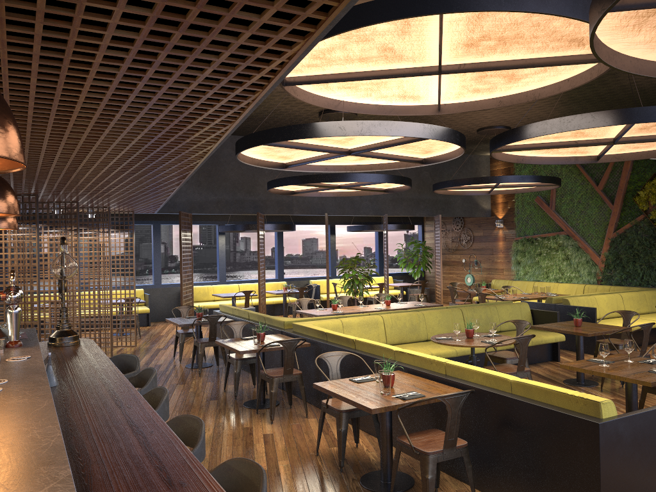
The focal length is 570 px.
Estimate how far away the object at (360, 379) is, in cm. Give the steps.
Edges: (350, 380), (375, 377)
Physical size ≈ 21.5 cm
Size in pixels = √((375 − 350)² + (380 − 377)²) = 25 px
Depth = focal length × physical size / size in pixels = 570 × 21.5 / 25 = 490.2 cm
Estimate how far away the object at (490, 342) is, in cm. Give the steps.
Edges: (480, 341), (498, 343)
Physical size ≈ 20.4 cm
Size in pixels = √((498 − 480)² + (343 − 341)²) = 18 px
Depth = focal length × physical size / size in pixels = 570 × 20.4 / 18 = 646.0 cm
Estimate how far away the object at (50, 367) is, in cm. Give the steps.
Edges: (48, 352), (55, 386)
Physical size ≈ 21.1 cm
Size in pixels = √((55 − 48)² + (386 − 352)²) = 35 px
Depth = focal length × physical size / size in pixels = 570 × 21.1 / 35 = 343.6 cm
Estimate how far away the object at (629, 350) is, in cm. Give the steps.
Edges: (629, 338), (629, 363)
Physical size ≈ 23.2 cm
Size in pixels = 363 − 338 = 25 px
Depth = focal length × physical size / size in pixels = 570 × 23.2 / 25 = 529.0 cm
